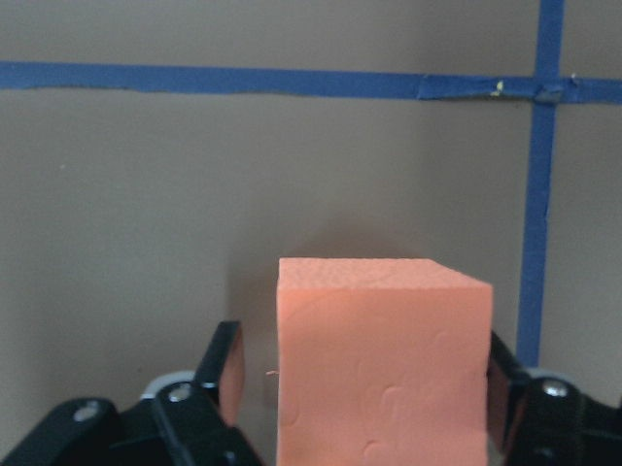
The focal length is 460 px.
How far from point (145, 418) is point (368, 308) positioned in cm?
5.9

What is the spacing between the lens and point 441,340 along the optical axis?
4.77 inches

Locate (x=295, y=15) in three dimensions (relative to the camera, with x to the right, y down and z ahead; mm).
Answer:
(-9, -82, 171)

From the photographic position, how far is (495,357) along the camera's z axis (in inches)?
4.93

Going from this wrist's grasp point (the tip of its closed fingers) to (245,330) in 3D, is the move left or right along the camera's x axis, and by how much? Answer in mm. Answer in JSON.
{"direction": "left", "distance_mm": 41}

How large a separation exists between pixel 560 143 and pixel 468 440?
0.122 metres

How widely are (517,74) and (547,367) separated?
0.121m

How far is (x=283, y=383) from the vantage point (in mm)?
120

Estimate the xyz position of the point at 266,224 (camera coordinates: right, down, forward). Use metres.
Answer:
(-0.020, -0.003, 0.177)

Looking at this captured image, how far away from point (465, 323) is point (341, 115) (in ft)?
0.306

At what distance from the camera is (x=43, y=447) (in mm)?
89

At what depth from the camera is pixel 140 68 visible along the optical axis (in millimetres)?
169

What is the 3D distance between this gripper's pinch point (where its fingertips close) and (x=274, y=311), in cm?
3.7

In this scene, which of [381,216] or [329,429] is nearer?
[329,429]

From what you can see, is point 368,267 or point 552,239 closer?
point 368,267

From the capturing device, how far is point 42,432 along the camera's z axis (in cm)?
9.3

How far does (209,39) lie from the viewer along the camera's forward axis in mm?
170

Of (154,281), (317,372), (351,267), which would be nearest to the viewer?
(317,372)

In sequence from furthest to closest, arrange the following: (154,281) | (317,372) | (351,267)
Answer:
(154,281)
(351,267)
(317,372)

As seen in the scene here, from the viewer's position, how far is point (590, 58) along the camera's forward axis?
7.07 inches

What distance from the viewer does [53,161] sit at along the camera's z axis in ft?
0.558

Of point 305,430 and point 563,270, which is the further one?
point 563,270

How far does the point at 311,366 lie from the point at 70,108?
13.1 centimetres

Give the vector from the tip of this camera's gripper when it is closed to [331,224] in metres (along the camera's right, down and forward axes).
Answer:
(-0.006, -0.041, 0.020)

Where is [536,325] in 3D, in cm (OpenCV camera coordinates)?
(9.0, 3.9, 18.8)

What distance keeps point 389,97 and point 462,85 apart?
29 millimetres

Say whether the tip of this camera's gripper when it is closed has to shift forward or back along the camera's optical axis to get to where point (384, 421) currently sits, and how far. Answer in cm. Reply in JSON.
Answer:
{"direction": "back", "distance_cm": 3.7}
